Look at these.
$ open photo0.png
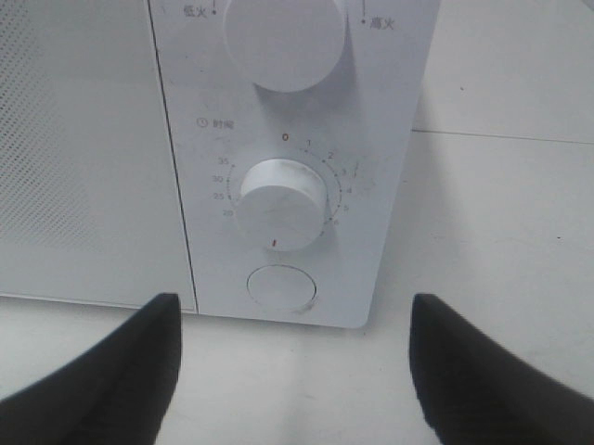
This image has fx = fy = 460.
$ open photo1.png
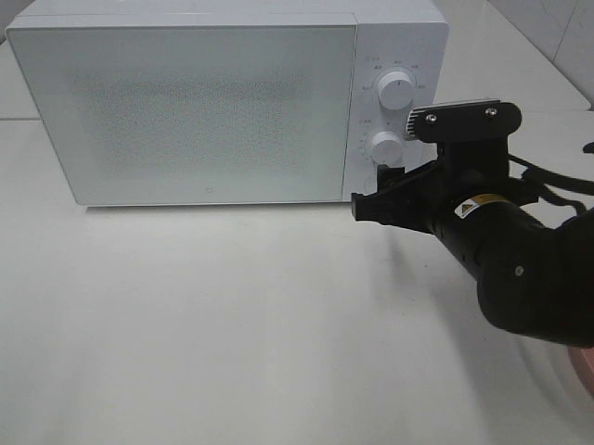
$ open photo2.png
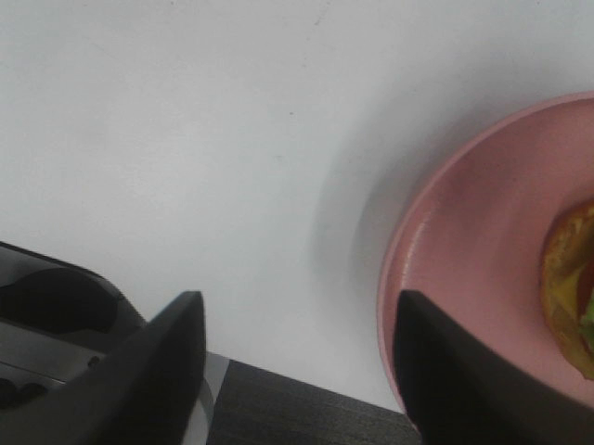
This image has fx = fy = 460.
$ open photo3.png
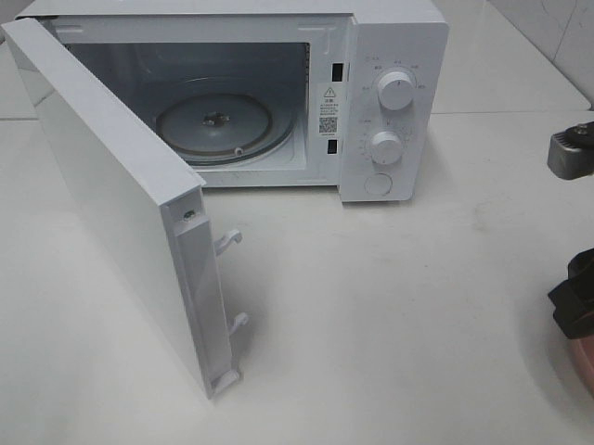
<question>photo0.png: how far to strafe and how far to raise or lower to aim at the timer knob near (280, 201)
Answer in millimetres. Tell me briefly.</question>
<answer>Correction is 5 mm left and 9 mm up.</answer>
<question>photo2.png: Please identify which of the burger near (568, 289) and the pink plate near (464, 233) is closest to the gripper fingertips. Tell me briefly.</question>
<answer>I'd say the pink plate.</answer>
